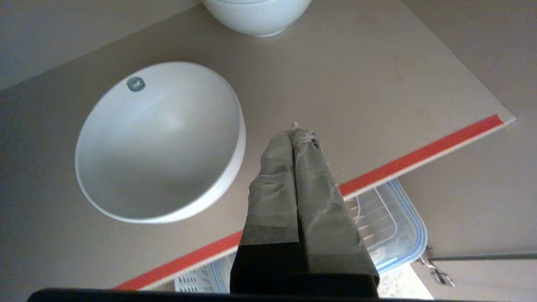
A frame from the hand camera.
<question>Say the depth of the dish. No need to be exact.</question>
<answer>Approximately 22 cm</answer>
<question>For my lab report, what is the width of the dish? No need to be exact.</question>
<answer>Approximately 12 cm</answer>
